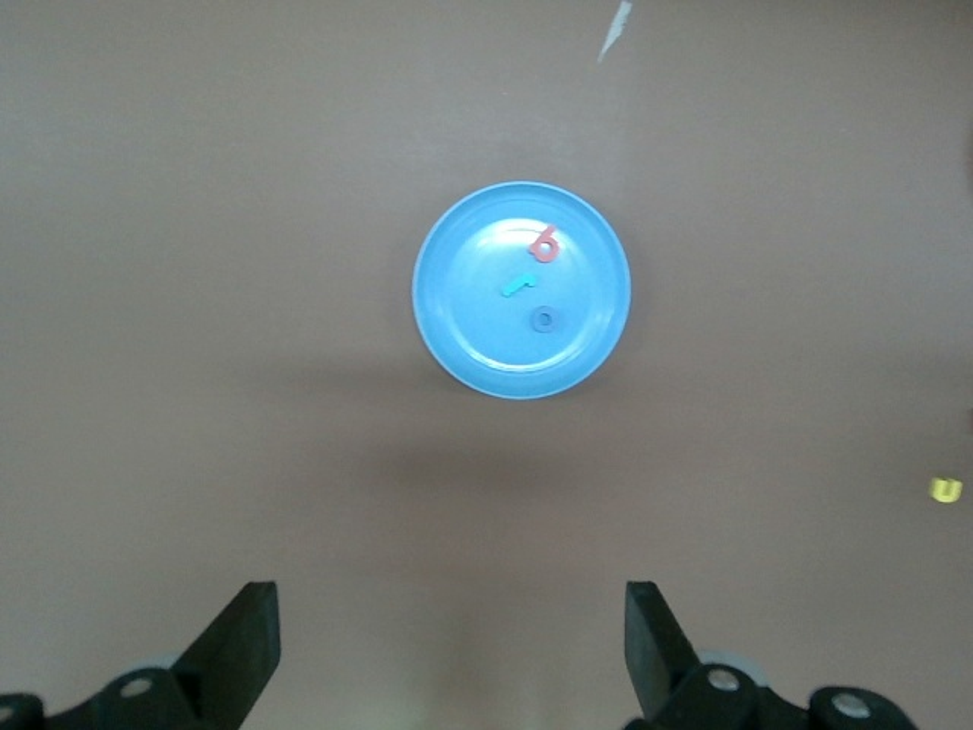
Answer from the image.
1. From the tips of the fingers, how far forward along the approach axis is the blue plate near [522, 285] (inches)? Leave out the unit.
15.7
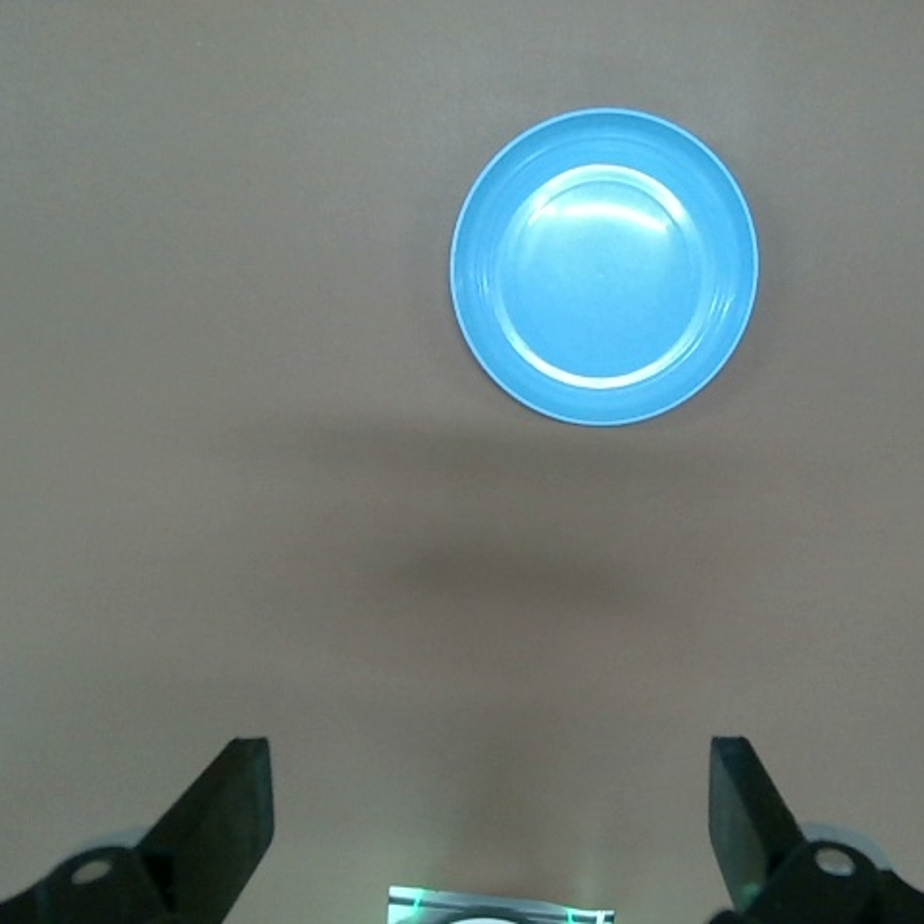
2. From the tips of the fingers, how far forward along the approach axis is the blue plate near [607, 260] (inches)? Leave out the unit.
13.6
